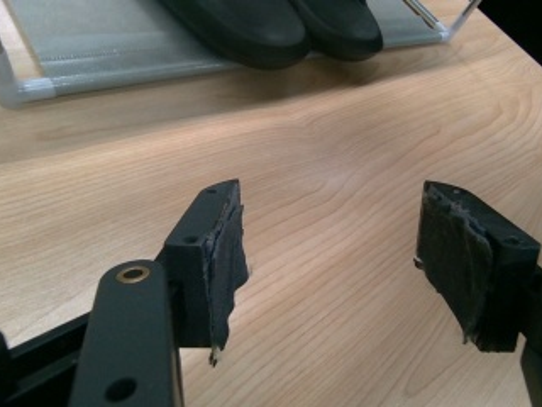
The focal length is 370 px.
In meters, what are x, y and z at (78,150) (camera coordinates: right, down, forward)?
(-0.107, -0.030, 0.212)

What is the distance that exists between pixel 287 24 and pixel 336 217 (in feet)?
0.511

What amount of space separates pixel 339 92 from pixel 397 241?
146 mm

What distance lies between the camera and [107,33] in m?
0.261

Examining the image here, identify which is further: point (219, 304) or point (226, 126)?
point (226, 126)

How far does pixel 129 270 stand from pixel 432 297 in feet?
0.703

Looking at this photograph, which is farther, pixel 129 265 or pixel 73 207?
pixel 73 207

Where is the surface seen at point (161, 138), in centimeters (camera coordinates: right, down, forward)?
(-6.8, -4.1, 23.4)

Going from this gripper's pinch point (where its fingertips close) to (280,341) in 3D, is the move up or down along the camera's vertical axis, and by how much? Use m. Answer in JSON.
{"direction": "down", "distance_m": 0.069}

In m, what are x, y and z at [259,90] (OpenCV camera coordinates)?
(-0.008, -0.088, 0.288)

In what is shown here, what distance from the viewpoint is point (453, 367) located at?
0.210 meters

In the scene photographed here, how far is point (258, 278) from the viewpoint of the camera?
203 millimetres

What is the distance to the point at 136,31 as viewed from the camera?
270mm

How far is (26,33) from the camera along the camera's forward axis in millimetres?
239

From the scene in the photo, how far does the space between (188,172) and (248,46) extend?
10.2 centimetres

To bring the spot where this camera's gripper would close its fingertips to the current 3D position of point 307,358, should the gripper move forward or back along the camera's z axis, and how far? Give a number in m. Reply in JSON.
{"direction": "forward", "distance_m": 0.077}

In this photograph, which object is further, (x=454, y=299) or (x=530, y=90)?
(x=530, y=90)

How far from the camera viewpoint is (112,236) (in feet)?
0.629

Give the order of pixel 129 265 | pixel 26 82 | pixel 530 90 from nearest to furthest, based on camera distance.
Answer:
pixel 129 265 < pixel 26 82 < pixel 530 90

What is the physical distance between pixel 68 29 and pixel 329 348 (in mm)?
260

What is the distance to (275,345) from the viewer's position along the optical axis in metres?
0.187

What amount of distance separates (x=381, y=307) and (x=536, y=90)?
440 mm

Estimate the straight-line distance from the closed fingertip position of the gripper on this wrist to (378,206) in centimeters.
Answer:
16.3

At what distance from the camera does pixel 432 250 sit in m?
0.094

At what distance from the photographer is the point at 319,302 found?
0.207m

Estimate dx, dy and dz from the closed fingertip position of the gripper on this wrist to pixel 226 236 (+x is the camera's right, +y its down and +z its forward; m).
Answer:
(-0.028, 0.006, -0.024)

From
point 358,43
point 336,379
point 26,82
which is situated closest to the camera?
point 336,379
